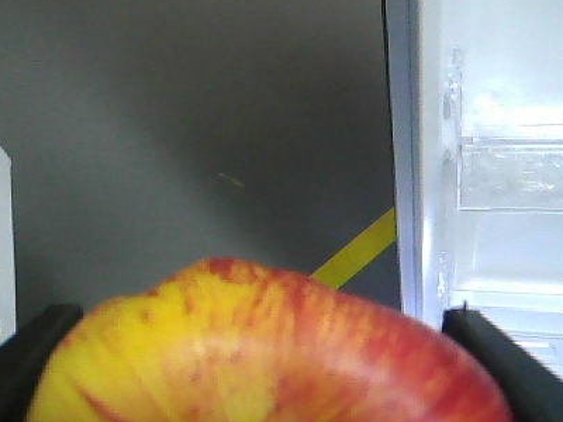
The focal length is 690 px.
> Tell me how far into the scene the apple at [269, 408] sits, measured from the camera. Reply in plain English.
I'd estimate 8.1cm.
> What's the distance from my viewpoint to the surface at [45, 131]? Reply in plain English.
It's roughly 156.5cm from the lens.
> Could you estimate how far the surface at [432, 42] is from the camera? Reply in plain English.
Approximately 42.7cm.
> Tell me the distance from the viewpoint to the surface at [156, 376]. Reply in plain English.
Maybe 8.2cm.
